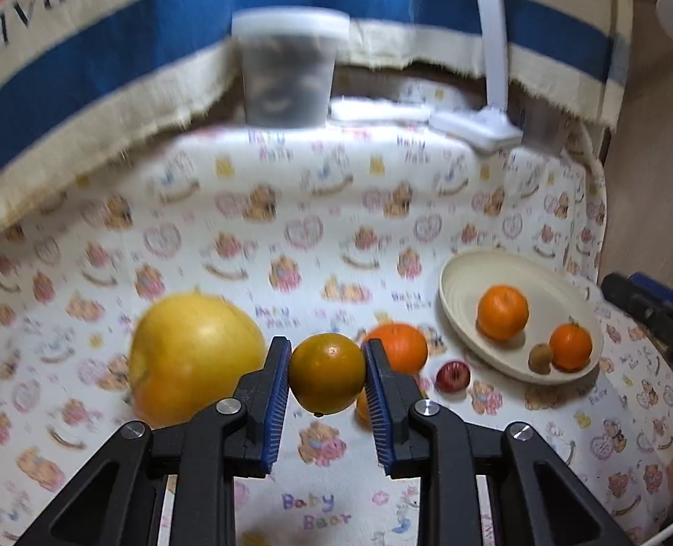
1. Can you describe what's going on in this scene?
A black two-fingered gripper is holding a small round fruit above a white cloth printed with pink and brown cartoon bears. More fruit of various sizes lies around it, some of it on a pale plate. A striped cloth and a tub with a white lid can be seen at the back.
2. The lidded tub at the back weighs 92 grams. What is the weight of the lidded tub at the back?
The lidded tub weighs 92 grams.
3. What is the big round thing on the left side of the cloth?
It is a large yellow fruit.
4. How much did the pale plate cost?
I can't tell from the photo.
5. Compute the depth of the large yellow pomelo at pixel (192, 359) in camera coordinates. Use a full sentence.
From the lens, the large yellow pomelo at pixel (192, 359) is about 5.5 inches away.
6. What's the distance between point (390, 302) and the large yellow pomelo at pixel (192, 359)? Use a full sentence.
The distance of point (390, 302) from the large yellow pomelo at pixel (192, 359) is about 8.1 inches.
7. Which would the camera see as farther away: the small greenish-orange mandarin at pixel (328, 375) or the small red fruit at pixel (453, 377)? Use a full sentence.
Between the small greenish-orange mandarin at pixel (328, 375) and the small red fruit at pixel (453, 377), the object deeper in the scene is the small red fruit.
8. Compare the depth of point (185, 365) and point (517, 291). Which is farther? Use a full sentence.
In terms of distance to the camera, between point (185, 365) and point (517, 291) the larger belongs to point (517, 291).
